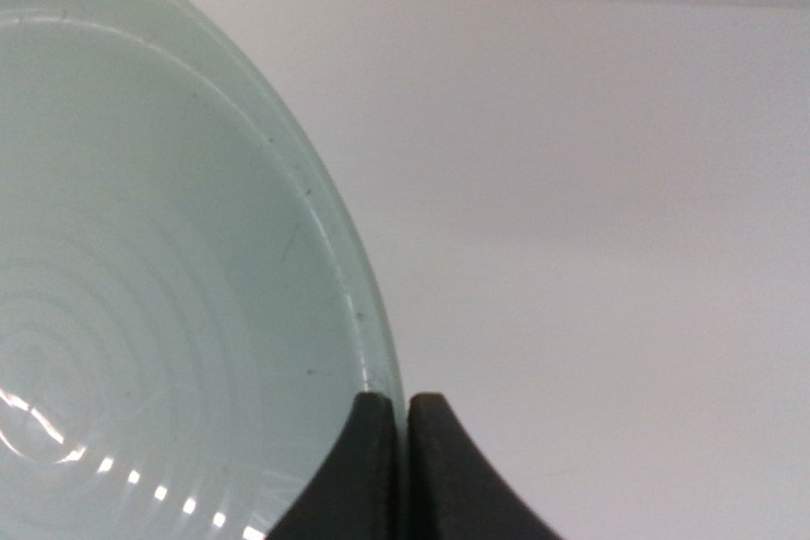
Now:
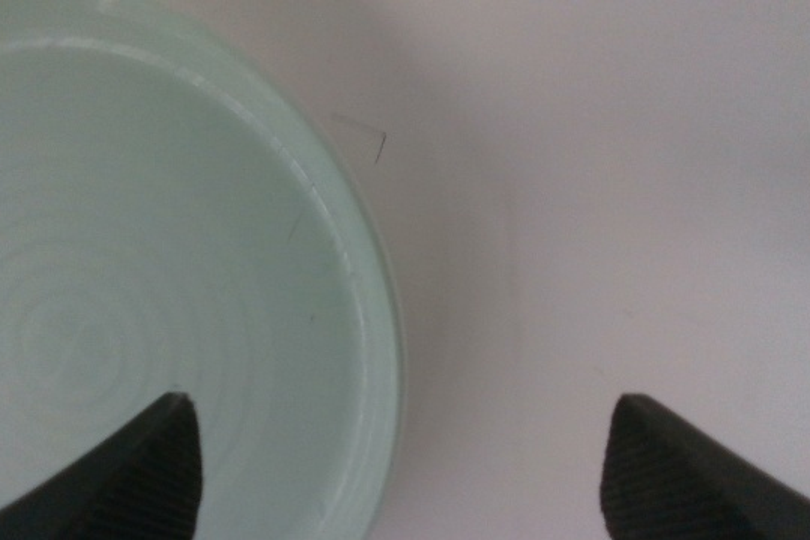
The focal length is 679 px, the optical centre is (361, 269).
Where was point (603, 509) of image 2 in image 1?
on the gripper
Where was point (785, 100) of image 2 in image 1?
[366, 331]
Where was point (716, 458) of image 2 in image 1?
on the gripper
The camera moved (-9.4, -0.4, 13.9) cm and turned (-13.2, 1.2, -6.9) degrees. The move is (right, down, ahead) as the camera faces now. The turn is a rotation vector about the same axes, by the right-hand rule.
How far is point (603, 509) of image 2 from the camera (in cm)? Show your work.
In image 1: it moves with the camera, so can't triangulate
Depth ≈ 11.8 cm
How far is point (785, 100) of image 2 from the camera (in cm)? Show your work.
In image 1: (366, 331)
Lens distortion: small
With the camera's turn undone = (366, 331) rotated by (13.2, -1.2, 6.9) degrees = (354, 173)
Shift in x = 354 − 785 = -431 px
Pixels from centre = 354 − 361 = -7 px
Depth = (focal length × move right − pixels from centre × move ahead) ÷ shift = (679 × (-9.4) − (-7) × 13.9) ÷ (-431) = (-6382.6 − (-97.3)) ÷ (-431) = -6285.3 ÷ (-431) = 14.6 cm
